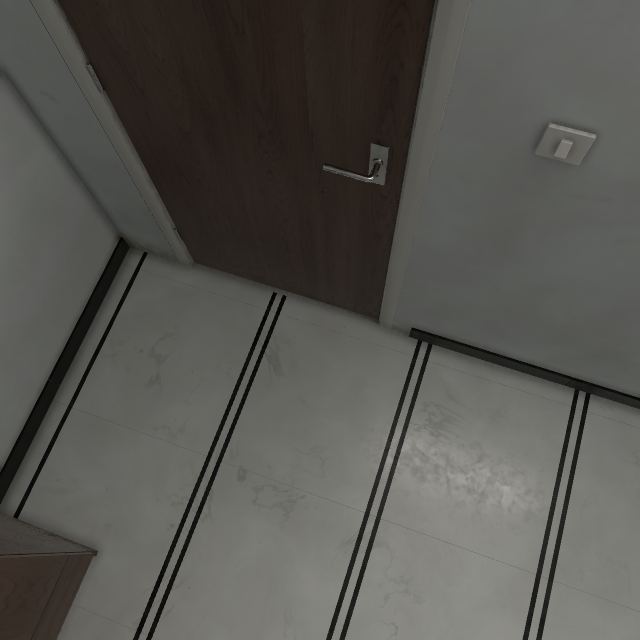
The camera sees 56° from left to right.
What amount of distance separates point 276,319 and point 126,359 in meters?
0.596

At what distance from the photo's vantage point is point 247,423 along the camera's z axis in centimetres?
221.6

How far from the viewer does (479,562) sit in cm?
202.8

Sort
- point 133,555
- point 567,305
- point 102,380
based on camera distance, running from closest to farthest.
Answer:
point 567,305 → point 133,555 → point 102,380

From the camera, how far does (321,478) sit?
7.020 ft

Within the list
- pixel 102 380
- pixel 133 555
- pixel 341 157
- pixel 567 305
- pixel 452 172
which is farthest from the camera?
pixel 102 380

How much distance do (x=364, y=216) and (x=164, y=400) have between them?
1.099 m

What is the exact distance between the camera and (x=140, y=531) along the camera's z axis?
2.096 metres

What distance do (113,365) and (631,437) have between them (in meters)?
1.930

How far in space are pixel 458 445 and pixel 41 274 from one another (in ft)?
5.082

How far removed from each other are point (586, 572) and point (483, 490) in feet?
1.353

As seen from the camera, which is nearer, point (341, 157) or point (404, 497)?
point (341, 157)

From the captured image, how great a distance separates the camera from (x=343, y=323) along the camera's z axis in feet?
7.677

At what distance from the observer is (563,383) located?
2.210 meters

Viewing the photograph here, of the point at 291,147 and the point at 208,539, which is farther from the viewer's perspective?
the point at 208,539

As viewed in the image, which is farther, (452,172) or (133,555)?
(133,555)

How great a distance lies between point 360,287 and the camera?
6.899ft

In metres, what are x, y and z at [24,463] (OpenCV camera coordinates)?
(-1.076, 0.522, 2.190)

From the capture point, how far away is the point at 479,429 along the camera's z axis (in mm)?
2182

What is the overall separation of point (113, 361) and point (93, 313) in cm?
21.3

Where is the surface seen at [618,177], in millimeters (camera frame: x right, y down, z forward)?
(574, -274, 1157)

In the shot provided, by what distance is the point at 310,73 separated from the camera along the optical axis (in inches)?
47.45

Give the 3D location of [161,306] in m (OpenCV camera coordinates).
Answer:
(-0.629, -0.054, 2.389)
